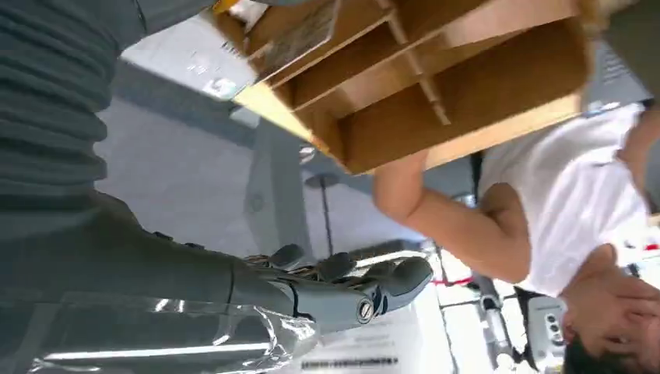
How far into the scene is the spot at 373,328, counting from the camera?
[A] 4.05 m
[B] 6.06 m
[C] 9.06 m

B

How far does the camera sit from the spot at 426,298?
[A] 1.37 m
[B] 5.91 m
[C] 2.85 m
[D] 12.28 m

B

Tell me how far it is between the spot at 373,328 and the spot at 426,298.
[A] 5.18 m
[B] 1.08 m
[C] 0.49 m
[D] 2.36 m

B

